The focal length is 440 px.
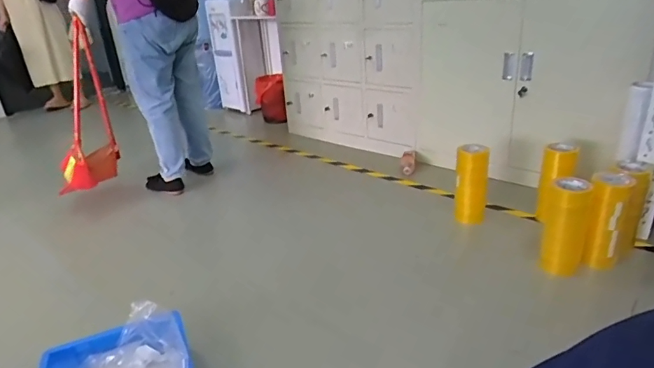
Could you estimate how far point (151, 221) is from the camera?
2092 millimetres

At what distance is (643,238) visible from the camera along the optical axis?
1.393m

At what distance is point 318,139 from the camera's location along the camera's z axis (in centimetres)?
261.8

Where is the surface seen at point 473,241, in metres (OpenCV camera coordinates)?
(0.606, 0.239, 1.843)

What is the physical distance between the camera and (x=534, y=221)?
5.276ft

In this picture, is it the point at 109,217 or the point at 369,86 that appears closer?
the point at 109,217

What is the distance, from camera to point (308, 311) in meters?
1.276

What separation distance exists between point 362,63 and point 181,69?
0.877m

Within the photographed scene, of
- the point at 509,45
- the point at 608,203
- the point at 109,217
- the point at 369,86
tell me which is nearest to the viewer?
the point at 608,203

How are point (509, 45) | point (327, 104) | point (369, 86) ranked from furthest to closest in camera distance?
point (327, 104), point (369, 86), point (509, 45)

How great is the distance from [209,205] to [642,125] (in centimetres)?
180.2

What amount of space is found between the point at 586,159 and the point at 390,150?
1.040 meters

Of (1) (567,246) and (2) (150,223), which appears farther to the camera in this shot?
(2) (150,223)

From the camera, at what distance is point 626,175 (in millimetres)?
1238

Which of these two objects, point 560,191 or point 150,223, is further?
point 150,223

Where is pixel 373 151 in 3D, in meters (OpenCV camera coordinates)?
(0.248, -0.174, 2.354)

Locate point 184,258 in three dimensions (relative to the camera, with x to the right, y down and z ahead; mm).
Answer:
(-686, 359, 2135)

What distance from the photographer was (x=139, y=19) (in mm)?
1795

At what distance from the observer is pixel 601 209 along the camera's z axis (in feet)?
3.878

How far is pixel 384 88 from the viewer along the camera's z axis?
2177 millimetres

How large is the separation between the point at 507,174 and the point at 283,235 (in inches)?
43.33

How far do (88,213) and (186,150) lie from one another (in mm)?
531

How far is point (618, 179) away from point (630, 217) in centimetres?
11.4
